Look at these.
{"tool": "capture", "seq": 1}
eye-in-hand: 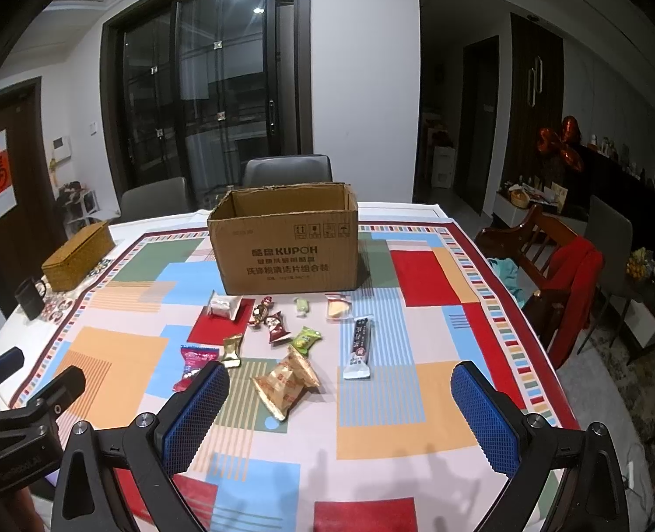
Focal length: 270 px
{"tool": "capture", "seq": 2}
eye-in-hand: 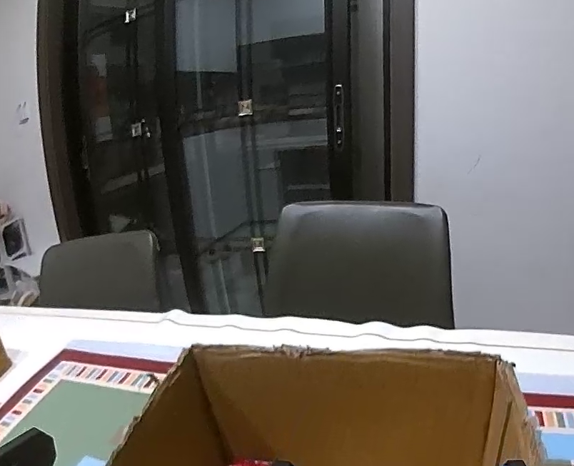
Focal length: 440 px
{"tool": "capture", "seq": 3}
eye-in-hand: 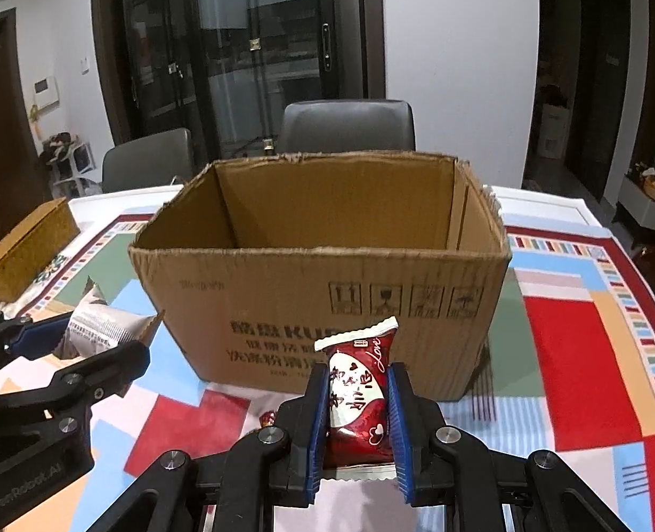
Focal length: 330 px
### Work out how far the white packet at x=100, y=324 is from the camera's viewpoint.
130 millimeters.

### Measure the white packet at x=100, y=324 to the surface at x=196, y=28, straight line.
1685 millimeters.

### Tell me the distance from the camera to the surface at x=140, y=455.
214 millimeters.

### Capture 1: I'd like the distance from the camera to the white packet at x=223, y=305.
402 millimeters.

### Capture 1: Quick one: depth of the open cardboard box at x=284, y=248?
404 millimeters.

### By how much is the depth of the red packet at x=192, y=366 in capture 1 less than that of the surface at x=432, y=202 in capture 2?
959 millimeters.

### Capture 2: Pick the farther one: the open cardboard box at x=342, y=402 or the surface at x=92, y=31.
The surface at x=92, y=31.

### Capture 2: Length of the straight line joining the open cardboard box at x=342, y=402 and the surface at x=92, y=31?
1995 millimeters.

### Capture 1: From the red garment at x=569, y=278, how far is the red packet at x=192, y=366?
827 millimeters.

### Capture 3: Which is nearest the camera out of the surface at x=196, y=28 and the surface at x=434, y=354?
The surface at x=434, y=354.

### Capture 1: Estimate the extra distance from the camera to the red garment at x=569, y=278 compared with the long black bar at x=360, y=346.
157 millimeters.

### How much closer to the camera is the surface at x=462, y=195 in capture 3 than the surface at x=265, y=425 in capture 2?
77 millimeters.

